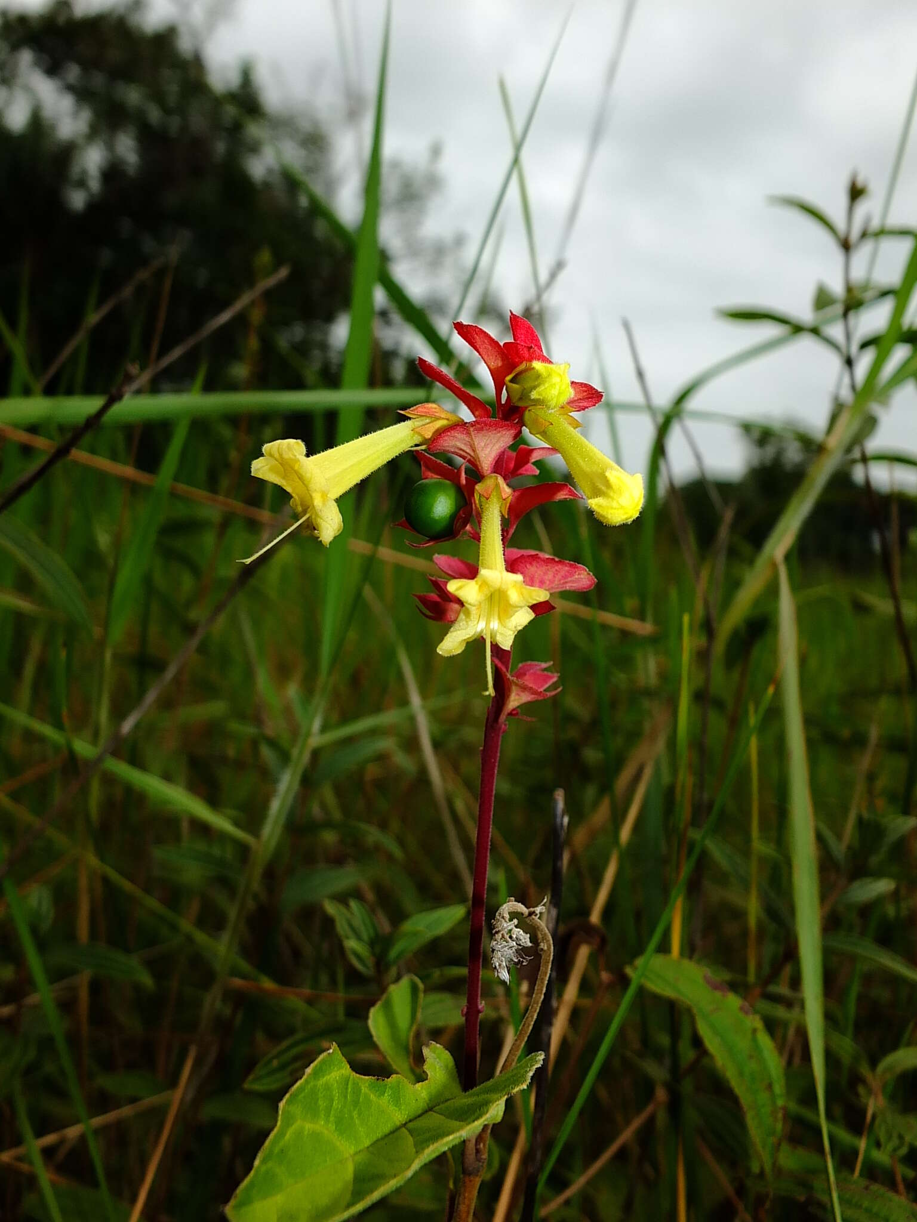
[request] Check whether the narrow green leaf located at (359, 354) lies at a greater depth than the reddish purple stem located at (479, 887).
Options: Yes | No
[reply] Yes
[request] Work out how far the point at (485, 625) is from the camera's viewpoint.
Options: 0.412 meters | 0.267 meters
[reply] 0.267 meters
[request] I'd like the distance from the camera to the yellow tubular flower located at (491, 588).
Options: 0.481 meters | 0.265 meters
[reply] 0.265 meters
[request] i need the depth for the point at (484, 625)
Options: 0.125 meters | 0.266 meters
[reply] 0.266 meters
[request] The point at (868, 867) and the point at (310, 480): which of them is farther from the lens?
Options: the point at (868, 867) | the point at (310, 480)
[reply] the point at (868, 867)
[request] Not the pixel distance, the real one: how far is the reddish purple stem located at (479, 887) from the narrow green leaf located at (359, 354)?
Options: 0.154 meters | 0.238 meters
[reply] 0.238 meters
